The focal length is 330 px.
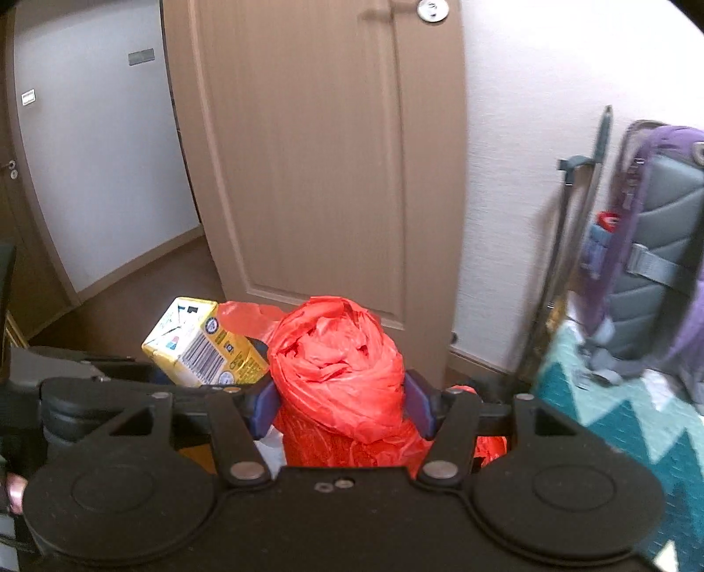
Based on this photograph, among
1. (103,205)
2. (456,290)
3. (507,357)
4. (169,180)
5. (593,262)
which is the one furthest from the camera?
(169,180)

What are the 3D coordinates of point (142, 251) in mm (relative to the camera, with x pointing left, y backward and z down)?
(1307, -1765, -296)

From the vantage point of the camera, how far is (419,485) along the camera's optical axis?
5.3cm

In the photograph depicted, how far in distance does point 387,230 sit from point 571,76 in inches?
20.29

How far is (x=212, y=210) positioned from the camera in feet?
2.92

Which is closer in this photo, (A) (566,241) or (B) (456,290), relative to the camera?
(A) (566,241)

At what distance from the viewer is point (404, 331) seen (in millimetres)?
841

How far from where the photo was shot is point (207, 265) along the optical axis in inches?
67.05

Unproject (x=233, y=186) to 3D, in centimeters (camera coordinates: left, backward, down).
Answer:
(31.2, -81.7, -30.1)

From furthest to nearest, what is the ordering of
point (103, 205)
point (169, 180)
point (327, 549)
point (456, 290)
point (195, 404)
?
point (169, 180) → point (103, 205) → point (456, 290) → point (195, 404) → point (327, 549)

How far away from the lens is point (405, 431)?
0.403 feet

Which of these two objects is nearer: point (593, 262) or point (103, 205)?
point (593, 262)

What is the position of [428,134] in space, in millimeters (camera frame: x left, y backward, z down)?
(-147, -541, -301)

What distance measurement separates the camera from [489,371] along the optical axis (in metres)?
0.86

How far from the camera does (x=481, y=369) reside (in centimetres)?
87.6

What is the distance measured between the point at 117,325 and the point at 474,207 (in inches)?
62.20

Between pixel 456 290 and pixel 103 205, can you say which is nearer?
pixel 456 290

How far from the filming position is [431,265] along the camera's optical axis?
2.292 ft

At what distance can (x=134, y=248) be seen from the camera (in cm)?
171.1

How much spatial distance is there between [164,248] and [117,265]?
0.34 meters

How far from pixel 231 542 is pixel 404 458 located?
9.6 cm

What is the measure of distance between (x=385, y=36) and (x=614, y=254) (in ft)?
1.77

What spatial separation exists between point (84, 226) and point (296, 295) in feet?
4.84
